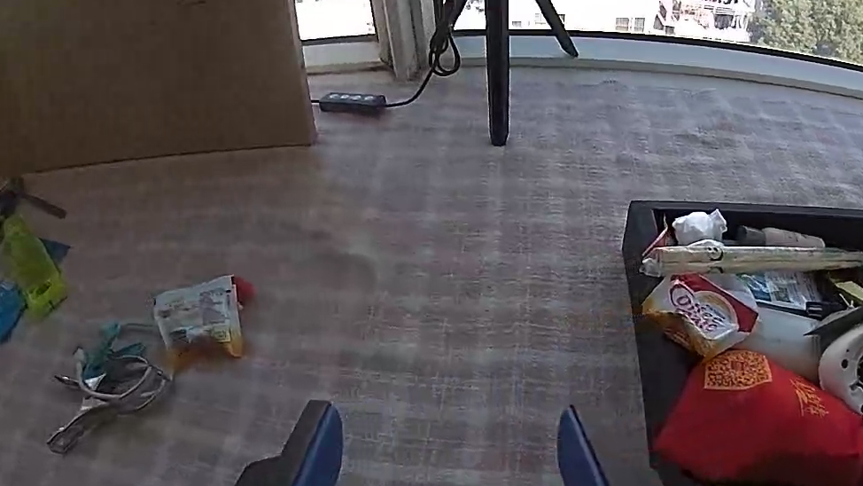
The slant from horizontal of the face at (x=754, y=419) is 23°.
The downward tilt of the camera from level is 47°.
